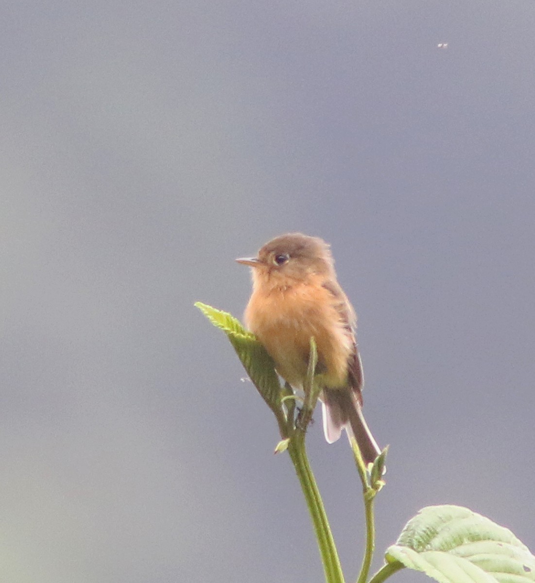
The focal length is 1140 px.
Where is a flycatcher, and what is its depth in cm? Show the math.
Pixel: (302, 317)
Opposite edges: (272, 239), (365, 461)
Size in the image = sqrt((365 - 272)^2 + (461 - 239)^2) = 241 px
Actual size: about 10.2 cm
Distance = focal length * actual size / size in the image = 1140 * 10.2 / 241 = 48.2 cm
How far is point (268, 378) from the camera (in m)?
0.320
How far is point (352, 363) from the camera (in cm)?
48.3
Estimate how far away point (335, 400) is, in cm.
51.3
